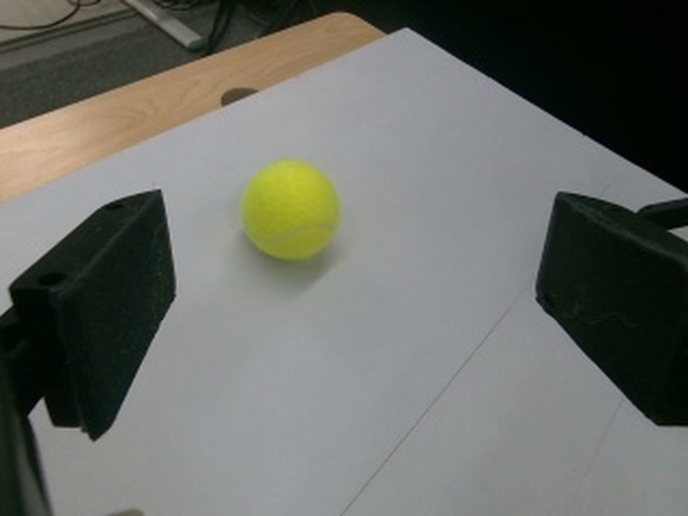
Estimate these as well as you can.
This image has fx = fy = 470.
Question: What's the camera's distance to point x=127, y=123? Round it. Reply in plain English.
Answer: Point x=127, y=123 is at a depth of 42 cm.

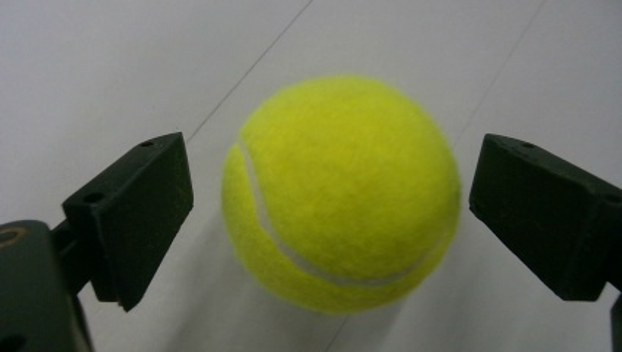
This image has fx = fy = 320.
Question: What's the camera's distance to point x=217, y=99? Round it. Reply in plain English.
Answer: Point x=217, y=99 is at a depth of 14 cm.

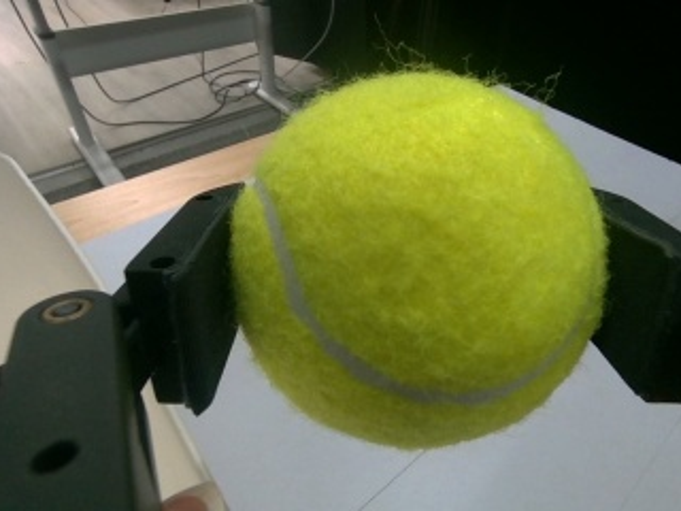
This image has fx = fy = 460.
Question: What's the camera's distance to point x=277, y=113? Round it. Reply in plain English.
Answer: Point x=277, y=113 is at a depth of 201 cm.

